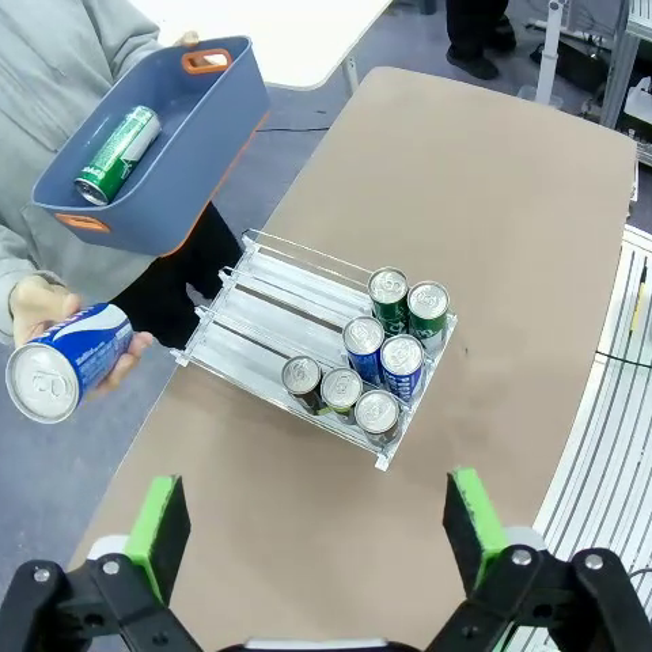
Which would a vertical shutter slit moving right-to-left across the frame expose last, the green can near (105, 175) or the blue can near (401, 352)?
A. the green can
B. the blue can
A
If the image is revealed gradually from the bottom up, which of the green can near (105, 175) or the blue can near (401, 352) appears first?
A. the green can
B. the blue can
B
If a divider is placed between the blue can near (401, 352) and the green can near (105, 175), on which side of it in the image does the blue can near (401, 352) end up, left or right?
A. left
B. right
B
